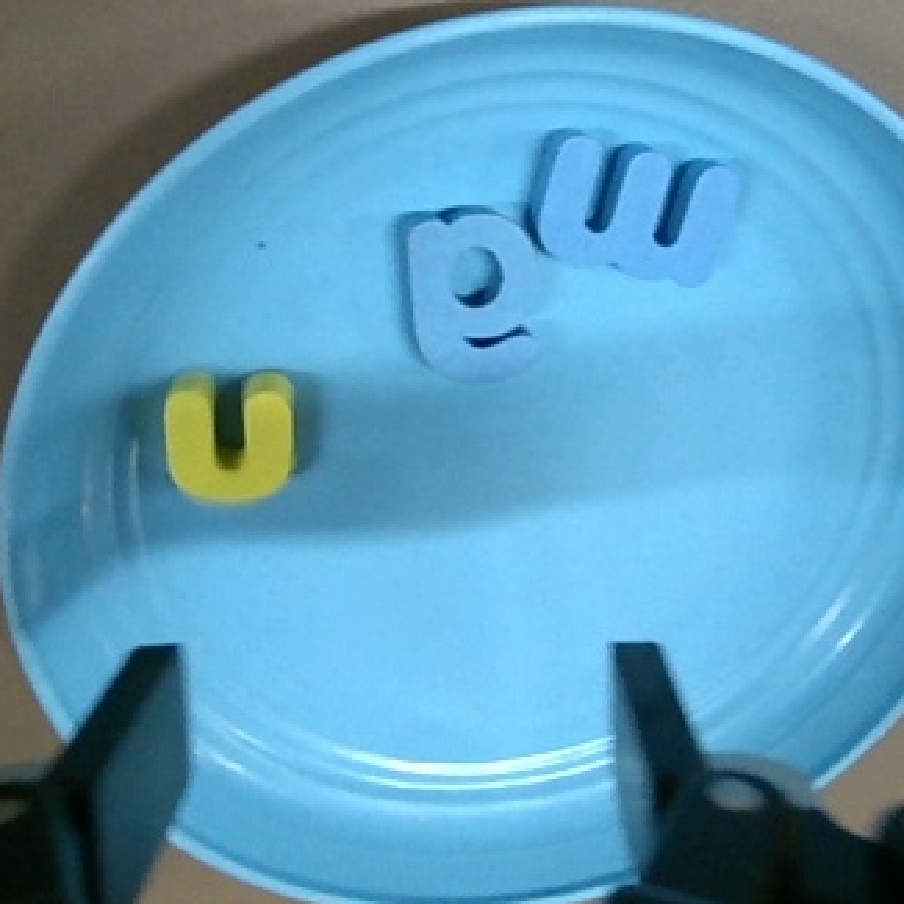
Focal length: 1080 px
Depth estimate for the blue plate, please. Use centimetres.

22.8 centimetres

Depth estimate for the small blue toy letter near (472, 336), please. Use centimetres.

20.0 centimetres

Could you tell me the width of the small blue toy letter near (472, 336), in centimetres?

2.4 centimetres

